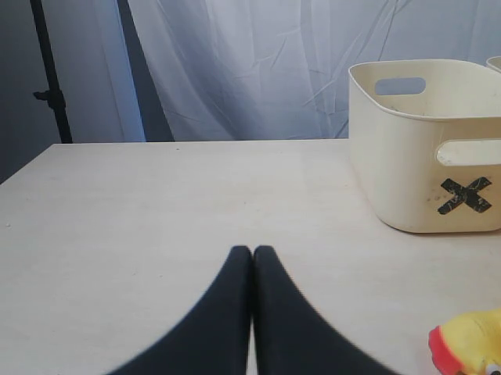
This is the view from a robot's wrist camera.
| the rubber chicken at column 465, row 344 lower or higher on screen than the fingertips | lower |
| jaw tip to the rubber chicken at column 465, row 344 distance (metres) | 0.240 |
